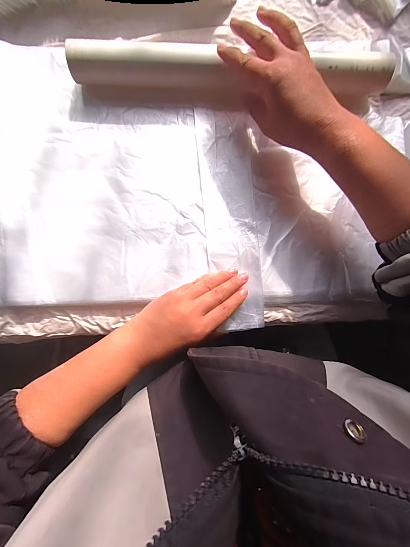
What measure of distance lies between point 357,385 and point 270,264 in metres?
0.150

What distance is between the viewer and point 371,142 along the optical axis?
9.01 inches

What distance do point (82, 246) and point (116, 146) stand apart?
0.127 metres

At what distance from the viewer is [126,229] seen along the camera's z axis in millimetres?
305

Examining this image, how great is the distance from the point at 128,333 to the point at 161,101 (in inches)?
10.98

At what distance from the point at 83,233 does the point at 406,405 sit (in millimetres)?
350

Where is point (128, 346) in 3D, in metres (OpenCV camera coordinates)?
(-0.078, 0.074, 0.255)

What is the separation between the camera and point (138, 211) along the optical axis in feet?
1.006

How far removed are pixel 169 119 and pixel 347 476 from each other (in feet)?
1.167

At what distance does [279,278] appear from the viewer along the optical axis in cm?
30.8

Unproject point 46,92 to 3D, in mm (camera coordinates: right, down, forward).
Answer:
(-191, -217, 303)

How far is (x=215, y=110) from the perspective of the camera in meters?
0.312

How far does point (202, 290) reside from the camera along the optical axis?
0.273 metres

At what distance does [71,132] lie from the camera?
0.996ft

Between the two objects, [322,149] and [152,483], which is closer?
[152,483]

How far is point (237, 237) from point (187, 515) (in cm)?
25.2

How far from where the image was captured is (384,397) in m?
0.208

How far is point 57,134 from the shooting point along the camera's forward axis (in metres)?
0.302

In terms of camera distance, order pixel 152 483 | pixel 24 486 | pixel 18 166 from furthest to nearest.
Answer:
pixel 18 166 → pixel 24 486 → pixel 152 483

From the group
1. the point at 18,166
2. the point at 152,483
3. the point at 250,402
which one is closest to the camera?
the point at 250,402

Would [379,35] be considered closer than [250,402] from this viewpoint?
No

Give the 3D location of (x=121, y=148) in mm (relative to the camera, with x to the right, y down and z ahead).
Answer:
(-102, -152, 307)
